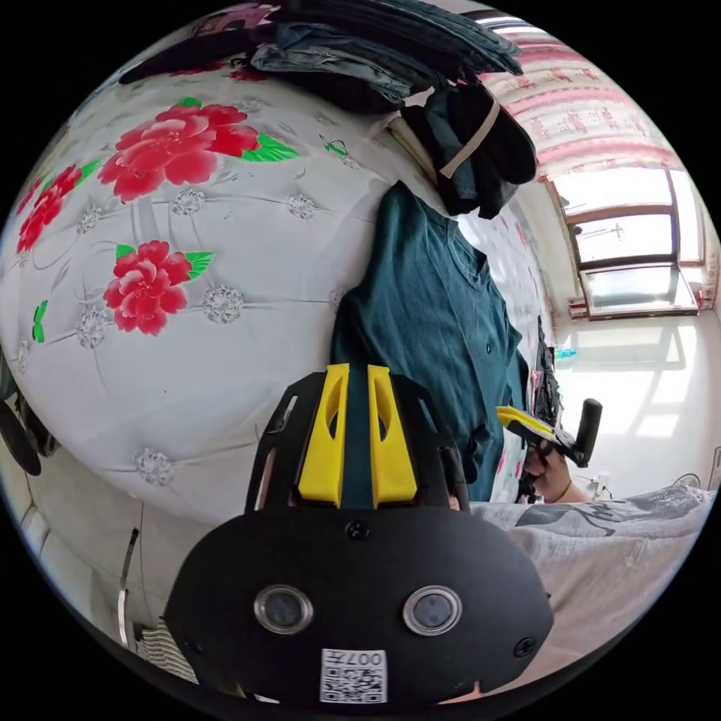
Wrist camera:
How distant is the surface at (402, 309) from the surface at (480, 401)? [mm] Leave out the unit.

304

The surface at (491, 360) — depth? [mm] Leave out the unit.

525

Distance from camera to the surface at (402, 309): does it exceed 240 mm? (yes/no)

yes

Between the surface at (179, 387) and the surface at (466, 417), which is at greater depth?

surface at (466, 417)

